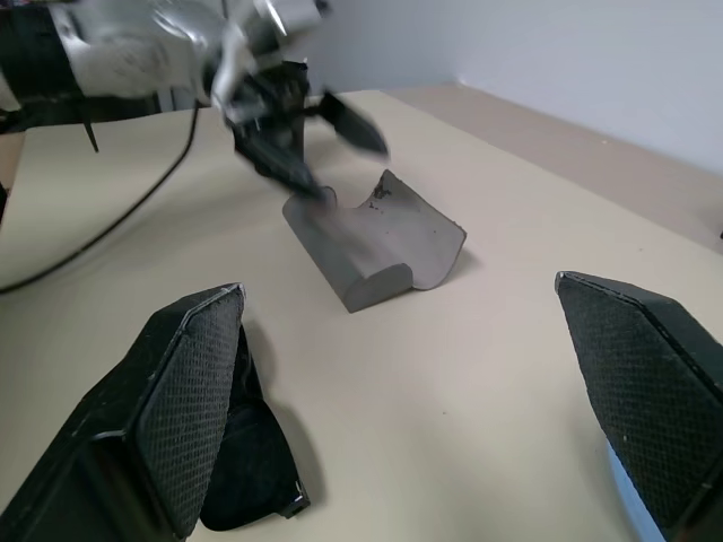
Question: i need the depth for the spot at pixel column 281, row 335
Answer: 0.306 metres

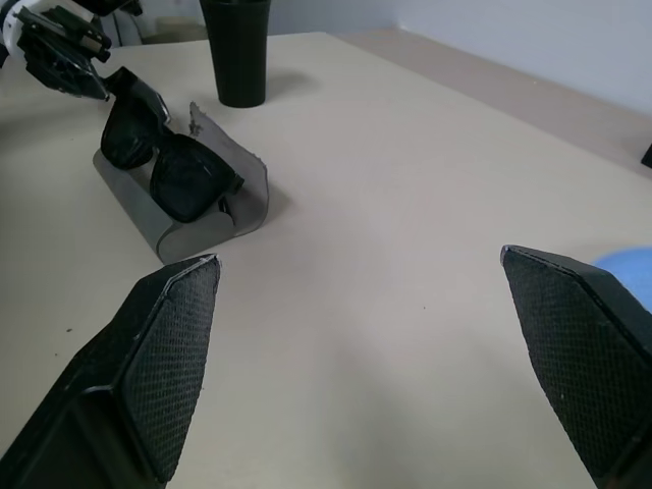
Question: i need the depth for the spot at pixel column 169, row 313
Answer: 0.071 metres

